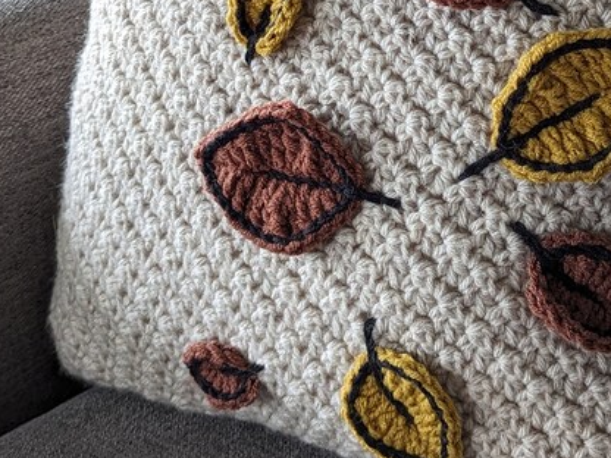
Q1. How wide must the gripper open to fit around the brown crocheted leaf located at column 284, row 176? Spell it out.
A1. seven centimetres

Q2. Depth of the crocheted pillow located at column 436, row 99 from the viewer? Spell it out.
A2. one hundred fifteen centimetres

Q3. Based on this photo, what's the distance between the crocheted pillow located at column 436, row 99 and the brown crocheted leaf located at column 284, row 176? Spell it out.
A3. nine centimetres

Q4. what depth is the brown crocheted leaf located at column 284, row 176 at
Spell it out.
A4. one hundred eighteen centimetres

